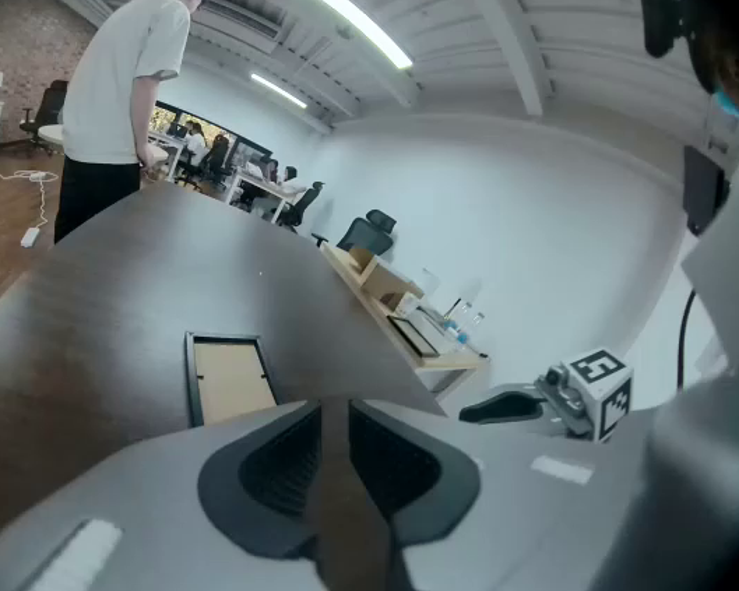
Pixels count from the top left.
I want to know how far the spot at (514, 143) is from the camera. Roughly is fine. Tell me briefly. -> Around 137 centimetres.
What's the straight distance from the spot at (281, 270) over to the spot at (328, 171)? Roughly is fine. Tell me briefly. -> Roughly 336 centimetres in a straight line.
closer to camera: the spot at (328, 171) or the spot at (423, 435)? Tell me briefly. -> I'd say the spot at (423, 435).
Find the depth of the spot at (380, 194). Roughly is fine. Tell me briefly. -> 231 centimetres.
